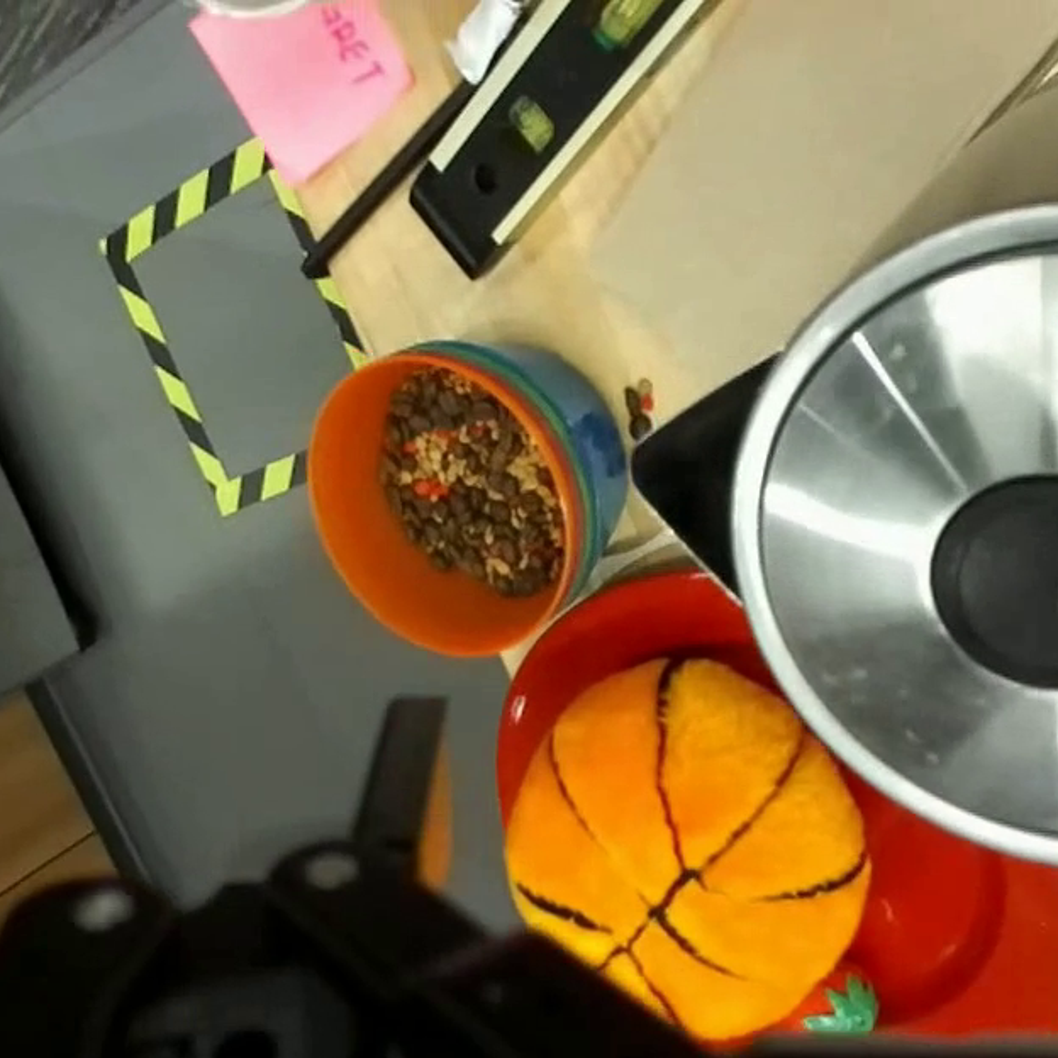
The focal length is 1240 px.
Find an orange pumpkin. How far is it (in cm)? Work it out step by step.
Location: (687, 862)
Edges: (547, 740), (848, 943)
Size in the image = sqrt((848 - 547)^2 + (943 - 740)^2) = 363 px
True size: about 13.4 cm
Distance from the camera = focal length * true size / size in the image = 1240 * 13.4 / 363 = 45.8 cm
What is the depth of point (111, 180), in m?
1.938
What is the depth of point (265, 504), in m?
2.050
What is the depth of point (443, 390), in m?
0.480
